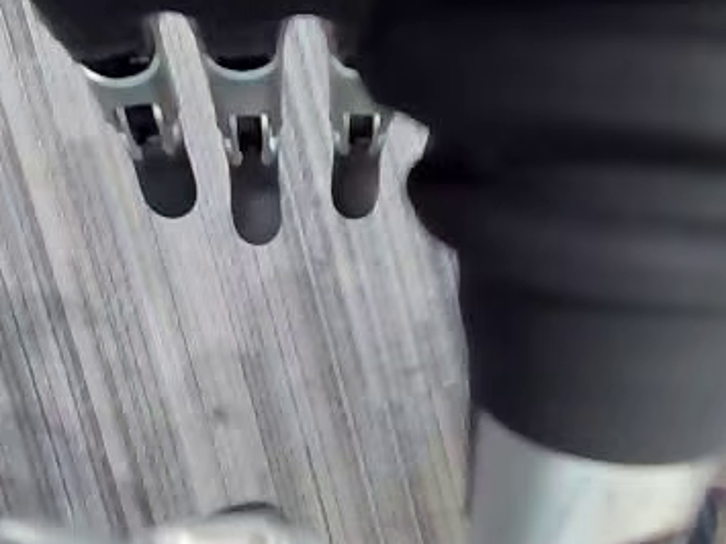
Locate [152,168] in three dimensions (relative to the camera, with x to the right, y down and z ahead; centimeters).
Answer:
(-5.4, -2.6, 15.5)

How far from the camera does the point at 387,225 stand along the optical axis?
625 mm

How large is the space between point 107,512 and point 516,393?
0.545 m

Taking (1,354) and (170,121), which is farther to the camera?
(1,354)

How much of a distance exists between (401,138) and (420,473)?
1.114 feet

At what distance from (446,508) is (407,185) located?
618mm

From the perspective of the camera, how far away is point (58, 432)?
0.501 meters

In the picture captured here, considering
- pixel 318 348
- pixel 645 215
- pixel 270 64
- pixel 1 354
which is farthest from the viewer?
pixel 318 348

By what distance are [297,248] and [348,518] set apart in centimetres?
26.8

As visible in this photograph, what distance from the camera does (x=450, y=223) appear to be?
6.0cm

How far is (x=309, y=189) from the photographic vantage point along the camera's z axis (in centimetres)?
59.9

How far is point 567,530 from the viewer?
65 mm

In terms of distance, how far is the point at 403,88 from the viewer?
0.193 ft

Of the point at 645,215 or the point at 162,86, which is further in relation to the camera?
the point at 162,86

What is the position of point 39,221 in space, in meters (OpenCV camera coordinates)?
(-0.276, -0.043, 0.509)

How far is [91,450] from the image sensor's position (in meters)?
0.509

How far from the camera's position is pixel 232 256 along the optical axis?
567mm

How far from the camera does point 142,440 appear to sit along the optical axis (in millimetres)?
525

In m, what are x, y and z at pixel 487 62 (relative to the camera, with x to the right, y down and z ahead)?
(0.010, -0.017, 0.052)

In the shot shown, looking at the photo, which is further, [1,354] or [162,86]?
[1,354]

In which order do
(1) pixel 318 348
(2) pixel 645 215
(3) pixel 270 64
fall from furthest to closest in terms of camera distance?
(1) pixel 318 348 > (3) pixel 270 64 > (2) pixel 645 215

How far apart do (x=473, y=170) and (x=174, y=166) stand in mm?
115

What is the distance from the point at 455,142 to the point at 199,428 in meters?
0.534
